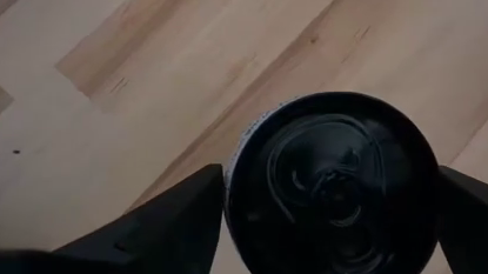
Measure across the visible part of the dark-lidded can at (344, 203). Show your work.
Actual size ≈ 5.4 cm
Edges: (226, 200), (435, 207)
Size in the image = √((435 − 226)² + (207 − 200)²) = 209 px
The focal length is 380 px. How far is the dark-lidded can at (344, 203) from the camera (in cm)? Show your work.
Depth = focal length × actual size ÷ size in the image = 380 × 5.4 ÷ 209 = 9.8 cm
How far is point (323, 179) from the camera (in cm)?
9.6
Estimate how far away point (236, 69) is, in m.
0.242
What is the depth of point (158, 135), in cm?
23.1
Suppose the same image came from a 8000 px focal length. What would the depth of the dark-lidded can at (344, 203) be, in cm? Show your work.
Depth = focal length × actual size ÷ size in the image = 8000 × 5.4 ÷ 209 = 206.7 cm
